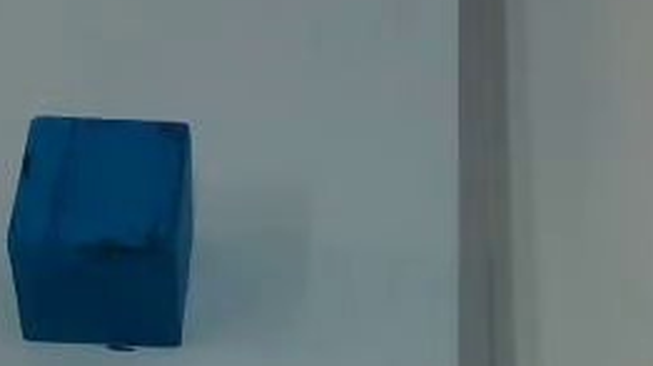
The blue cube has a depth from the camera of 428 millimetres.
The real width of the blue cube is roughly 52 millimetres.
